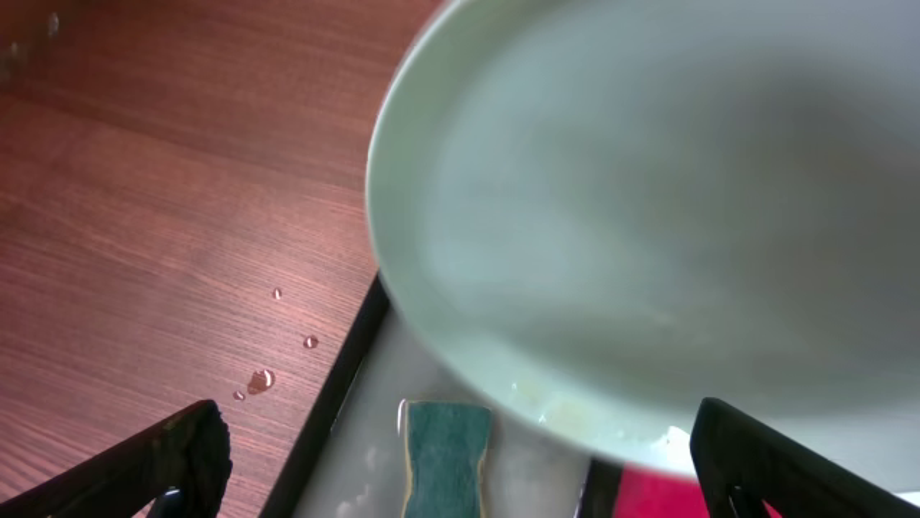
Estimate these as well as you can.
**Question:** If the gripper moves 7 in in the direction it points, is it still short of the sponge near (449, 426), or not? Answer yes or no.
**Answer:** No.

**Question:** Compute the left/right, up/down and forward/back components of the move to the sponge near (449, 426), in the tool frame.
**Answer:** 0.3 in to the left / 5.9 in down / 5.7 in forward.

